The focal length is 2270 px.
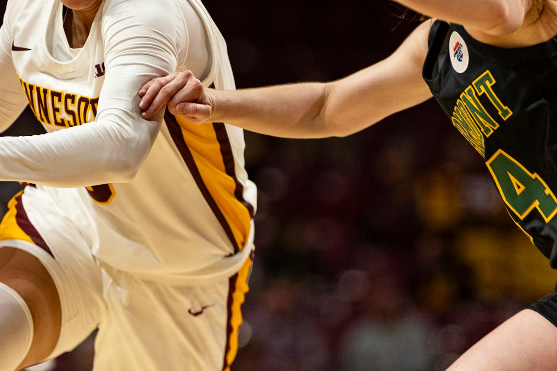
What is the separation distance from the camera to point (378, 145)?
20.9 metres

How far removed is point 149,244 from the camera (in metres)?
7.03

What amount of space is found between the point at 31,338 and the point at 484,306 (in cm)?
1138

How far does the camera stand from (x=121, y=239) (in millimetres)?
7027

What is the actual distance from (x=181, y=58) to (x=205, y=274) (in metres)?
0.90

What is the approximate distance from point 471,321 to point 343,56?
6835mm

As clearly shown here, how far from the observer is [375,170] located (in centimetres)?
2025

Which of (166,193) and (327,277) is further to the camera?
(327,277)

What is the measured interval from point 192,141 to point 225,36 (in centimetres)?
1782

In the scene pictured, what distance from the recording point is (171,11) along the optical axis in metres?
6.43

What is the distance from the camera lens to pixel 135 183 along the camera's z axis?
6897mm

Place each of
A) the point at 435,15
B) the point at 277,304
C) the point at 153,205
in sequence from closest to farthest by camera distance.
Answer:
the point at 435,15
the point at 153,205
the point at 277,304

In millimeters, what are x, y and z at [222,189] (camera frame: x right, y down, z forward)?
(-177, 12, 7210)

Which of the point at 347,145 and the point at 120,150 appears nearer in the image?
the point at 120,150

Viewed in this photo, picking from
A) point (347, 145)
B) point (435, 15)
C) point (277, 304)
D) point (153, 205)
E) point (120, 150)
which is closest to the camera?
point (435, 15)

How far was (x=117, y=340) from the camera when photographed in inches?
288

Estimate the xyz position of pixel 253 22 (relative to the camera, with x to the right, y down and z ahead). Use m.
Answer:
(-0.27, -1.76, 24.42)

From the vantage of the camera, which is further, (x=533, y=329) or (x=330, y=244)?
(x=330, y=244)

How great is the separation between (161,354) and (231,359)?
51cm

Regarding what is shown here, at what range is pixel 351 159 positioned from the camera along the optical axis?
817 inches

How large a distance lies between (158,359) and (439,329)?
10.1 m

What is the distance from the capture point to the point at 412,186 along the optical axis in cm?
1969

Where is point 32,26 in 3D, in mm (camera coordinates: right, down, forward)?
(-753, -489, 6945)
